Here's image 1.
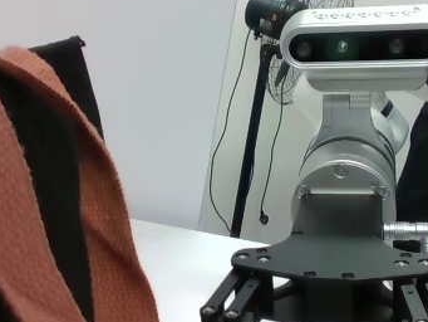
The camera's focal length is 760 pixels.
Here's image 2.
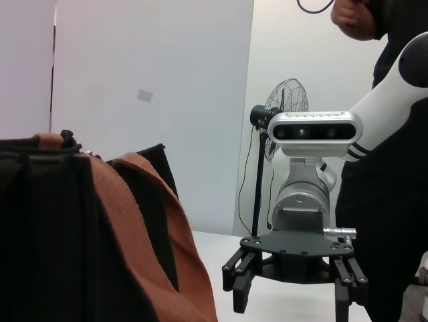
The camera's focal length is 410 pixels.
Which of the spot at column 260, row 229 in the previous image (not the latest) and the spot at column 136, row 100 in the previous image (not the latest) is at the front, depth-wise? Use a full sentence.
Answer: I'd say the spot at column 136, row 100 in the previous image (not the latest).
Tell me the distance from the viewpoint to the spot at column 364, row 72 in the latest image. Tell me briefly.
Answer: The depth is 2.51m.
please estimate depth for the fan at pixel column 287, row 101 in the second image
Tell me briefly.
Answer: 2.49m.
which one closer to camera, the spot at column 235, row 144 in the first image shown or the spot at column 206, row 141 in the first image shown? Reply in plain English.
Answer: The spot at column 206, row 141 in the first image shown, by the look of it.
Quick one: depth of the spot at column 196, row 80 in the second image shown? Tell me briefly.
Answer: 0.81m, roughly.
